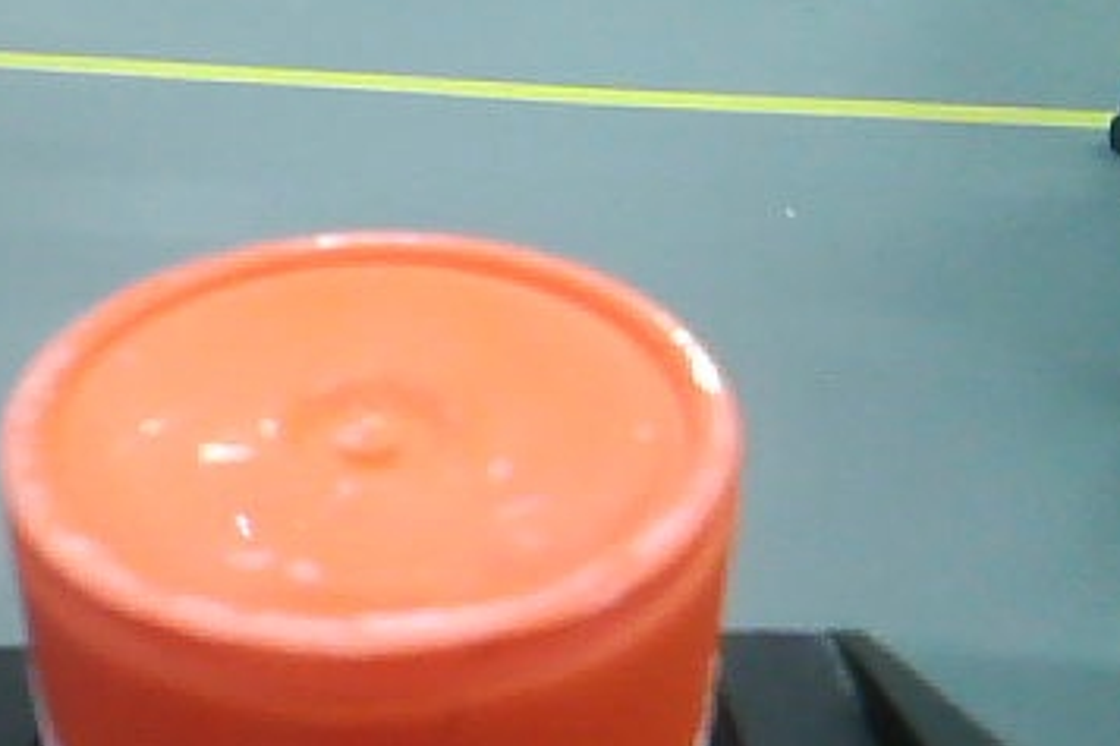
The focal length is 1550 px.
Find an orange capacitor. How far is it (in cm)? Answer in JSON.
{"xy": [369, 656], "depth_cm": 7.4}
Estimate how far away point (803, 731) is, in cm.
9.4
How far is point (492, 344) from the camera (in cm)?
9.6
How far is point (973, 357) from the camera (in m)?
1.927
